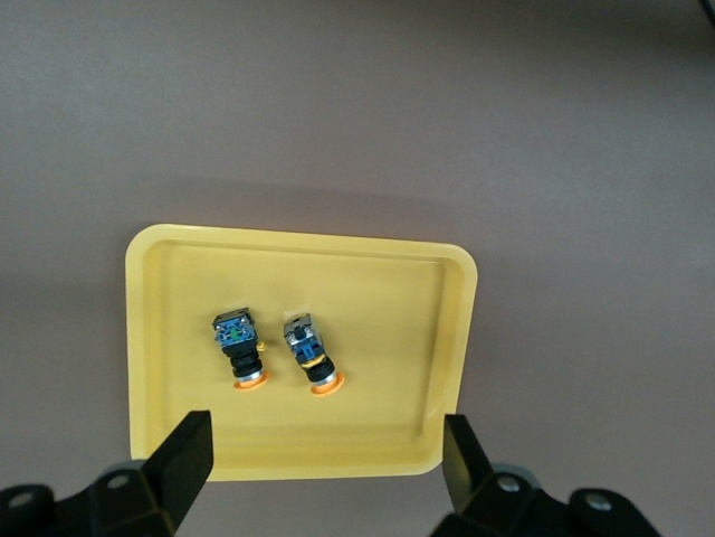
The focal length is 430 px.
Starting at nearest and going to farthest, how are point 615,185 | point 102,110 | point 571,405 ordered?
point 102,110 → point 615,185 → point 571,405

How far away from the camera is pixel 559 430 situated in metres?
0.537

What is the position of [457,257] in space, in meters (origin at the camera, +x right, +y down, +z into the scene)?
(0.096, -0.012, 0.429)

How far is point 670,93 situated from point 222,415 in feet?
1.937

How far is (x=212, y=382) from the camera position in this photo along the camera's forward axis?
44.9 centimetres

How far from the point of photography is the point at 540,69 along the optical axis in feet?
1.411

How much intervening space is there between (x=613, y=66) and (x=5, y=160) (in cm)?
58.6

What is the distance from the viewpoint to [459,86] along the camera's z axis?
0.421 meters

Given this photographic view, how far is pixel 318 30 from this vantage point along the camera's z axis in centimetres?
38.9

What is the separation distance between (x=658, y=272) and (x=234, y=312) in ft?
1.597

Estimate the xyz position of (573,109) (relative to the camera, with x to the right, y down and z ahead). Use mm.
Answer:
(221, -167, 445)

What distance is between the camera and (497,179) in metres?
0.449

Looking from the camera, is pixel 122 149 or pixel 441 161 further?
pixel 441 161

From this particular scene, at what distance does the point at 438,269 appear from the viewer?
0.459 m

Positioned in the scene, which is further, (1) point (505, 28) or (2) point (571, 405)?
(2) point (571, 405)

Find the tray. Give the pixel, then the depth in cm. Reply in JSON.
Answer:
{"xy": [392, 424], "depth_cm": 49.6}

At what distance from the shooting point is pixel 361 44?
0.397 m

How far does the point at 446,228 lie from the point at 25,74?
1.317ft
